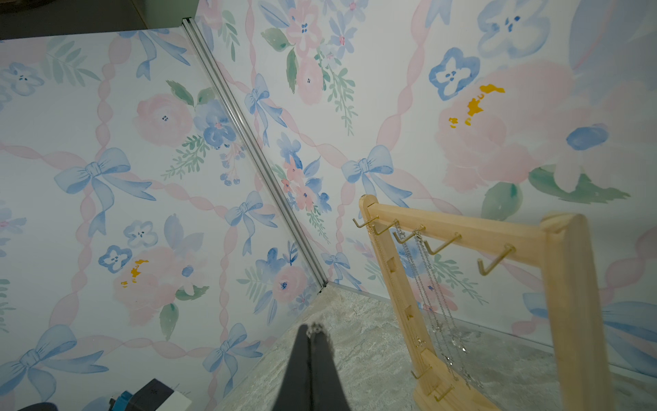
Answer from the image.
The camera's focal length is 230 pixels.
How far back from the lens is the spot at pixel <115, 147>?
[A] 23.3 inches
[B] 37.6 inches
[C] 60.6 inches
-> [A] 23.3 inches
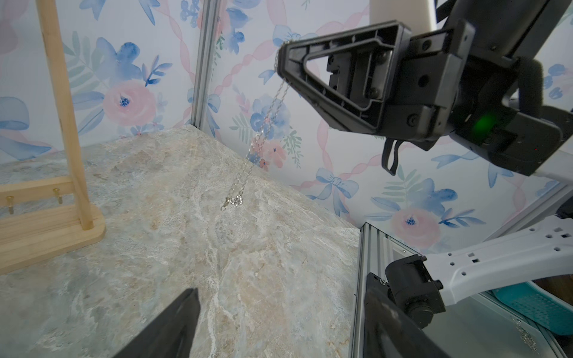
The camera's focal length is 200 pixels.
How far back from the lens is the spot at pixel <478, 124>?
[A] 7.7 inches
[B] 11.7 inches
[C] 5.1 inches
-> [A] 7.7 inches
